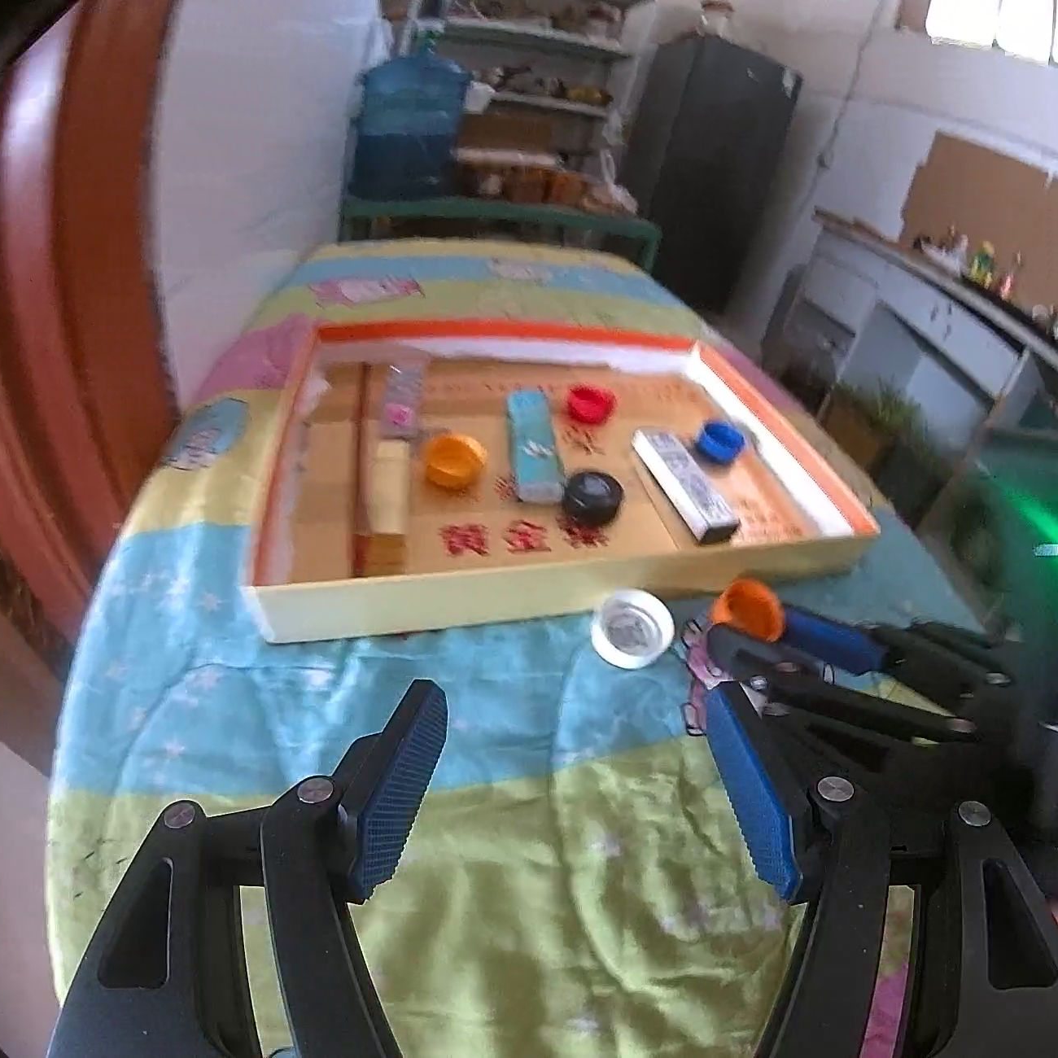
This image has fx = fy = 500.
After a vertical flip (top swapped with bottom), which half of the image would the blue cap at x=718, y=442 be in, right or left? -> right
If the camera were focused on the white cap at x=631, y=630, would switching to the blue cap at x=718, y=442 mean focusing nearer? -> no
